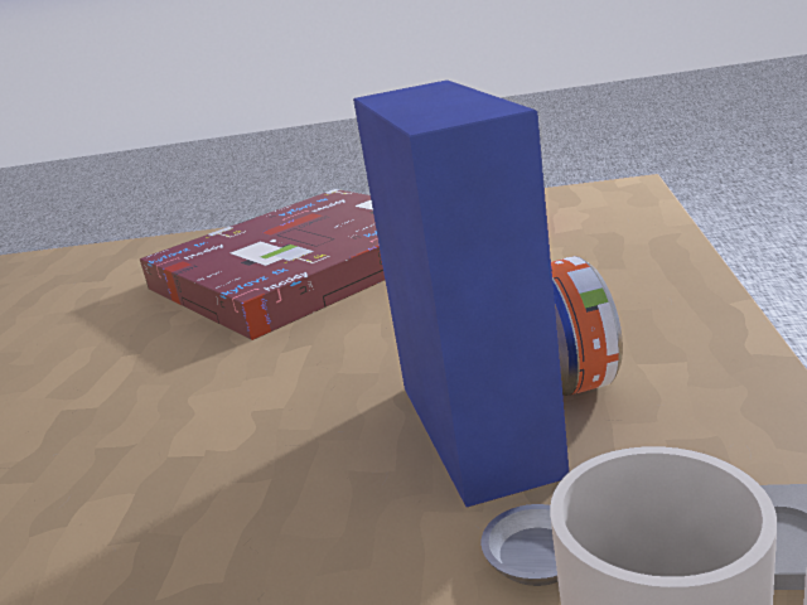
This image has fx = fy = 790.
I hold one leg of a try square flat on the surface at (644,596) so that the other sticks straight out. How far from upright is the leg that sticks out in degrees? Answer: 89
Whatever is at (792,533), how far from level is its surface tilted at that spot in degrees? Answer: 0
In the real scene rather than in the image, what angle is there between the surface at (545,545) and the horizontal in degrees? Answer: 0
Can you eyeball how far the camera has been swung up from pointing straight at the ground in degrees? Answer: 67
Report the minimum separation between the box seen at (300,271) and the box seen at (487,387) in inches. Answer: 6.8
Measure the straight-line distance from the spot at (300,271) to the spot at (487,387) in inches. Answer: 13.3
